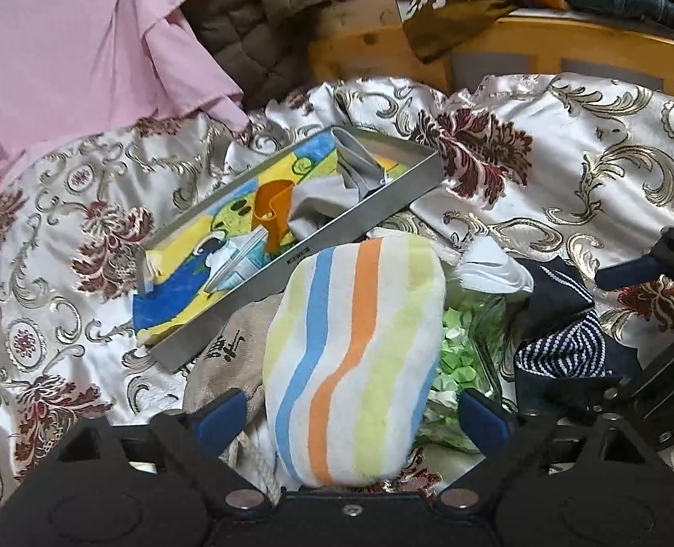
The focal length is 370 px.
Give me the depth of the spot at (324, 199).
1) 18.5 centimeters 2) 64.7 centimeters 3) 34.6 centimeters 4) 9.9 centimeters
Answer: 3) 34.6 centimeters
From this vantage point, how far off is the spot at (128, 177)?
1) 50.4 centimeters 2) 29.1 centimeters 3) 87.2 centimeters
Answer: 1) 50.4 centimeters
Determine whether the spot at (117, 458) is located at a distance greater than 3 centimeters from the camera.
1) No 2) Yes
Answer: 2) Yes
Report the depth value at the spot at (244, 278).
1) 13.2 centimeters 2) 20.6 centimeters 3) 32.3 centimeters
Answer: 3) 32.3 centimeters
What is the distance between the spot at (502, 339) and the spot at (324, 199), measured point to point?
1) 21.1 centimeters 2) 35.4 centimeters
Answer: 1) 21.1 centimeters
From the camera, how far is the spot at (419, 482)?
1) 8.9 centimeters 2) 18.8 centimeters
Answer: 2) 18.8 centimeters
